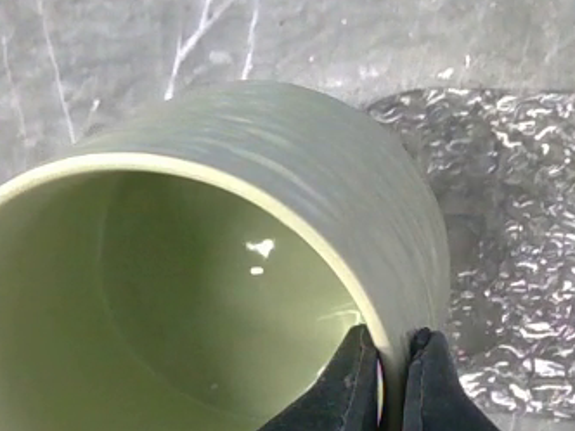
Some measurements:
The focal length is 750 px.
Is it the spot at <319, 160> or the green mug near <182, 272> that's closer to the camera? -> The spot at <319, 160>.
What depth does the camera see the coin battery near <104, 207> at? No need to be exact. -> This image doesn't seem to have a coin battery in it.
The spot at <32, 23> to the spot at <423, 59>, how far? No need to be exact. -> 6 in.
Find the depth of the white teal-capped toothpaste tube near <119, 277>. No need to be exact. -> I can't see the white teal-capped toothpaste tube here.
